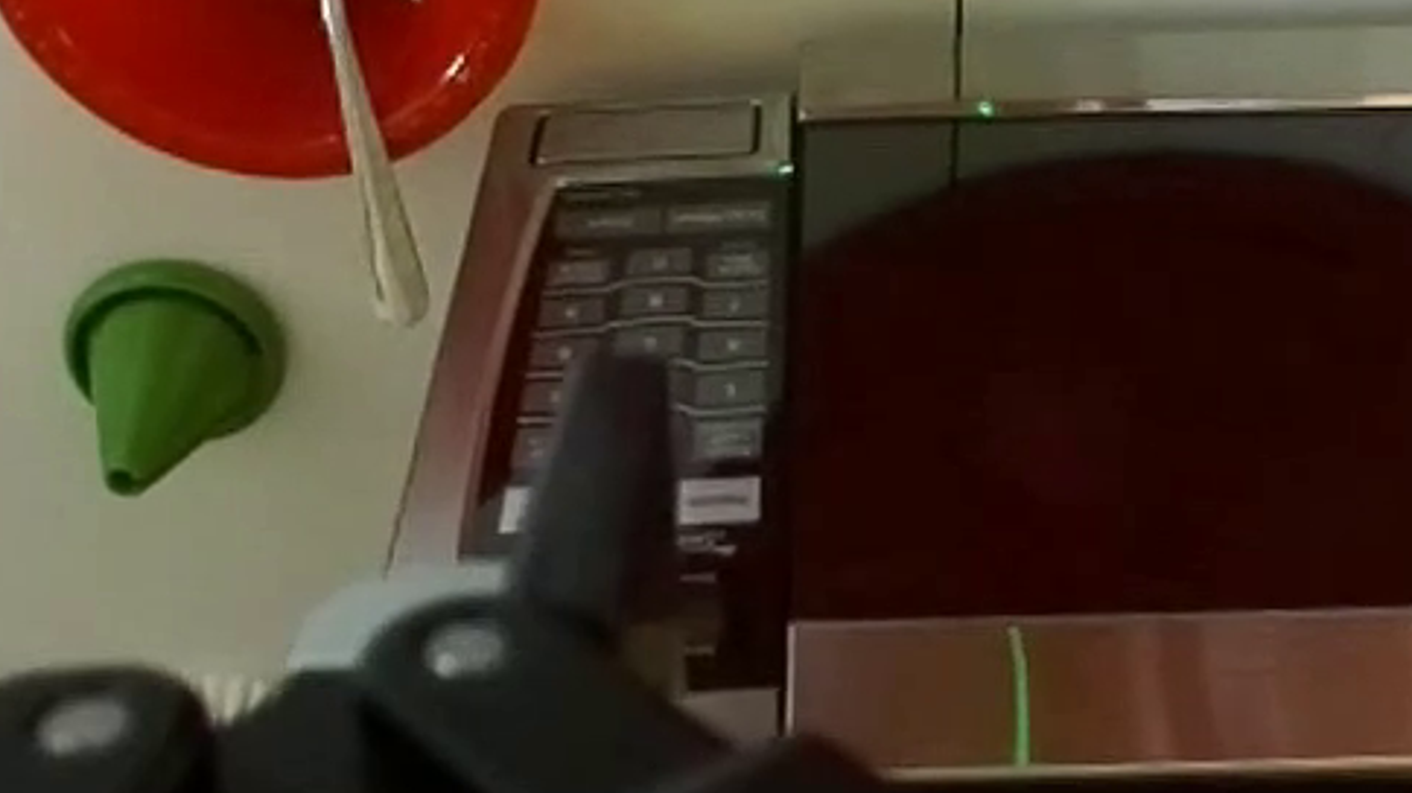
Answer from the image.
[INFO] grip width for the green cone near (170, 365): 66 millimetres
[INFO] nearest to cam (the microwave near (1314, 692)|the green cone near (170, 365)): the microwave
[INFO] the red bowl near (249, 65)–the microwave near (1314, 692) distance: 363 millimetres
